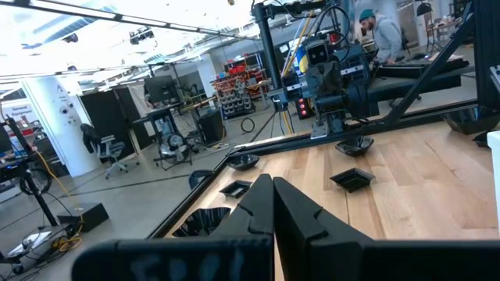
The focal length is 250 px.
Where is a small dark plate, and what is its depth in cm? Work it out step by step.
Pixel: (237, 188)
Opposite edges: (226, 196), (247, 182)
Apparent size = √((247 − 226)² + (196 − 182)²) = 25 px
Real size ≈ 5.3 cm
Depth = focal length × real size ÷ apparent size = 250 × 5.3 ÷ 25 = 53.0 cm
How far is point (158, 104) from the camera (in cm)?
441.7
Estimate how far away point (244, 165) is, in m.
0.625
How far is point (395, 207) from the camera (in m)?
0.332
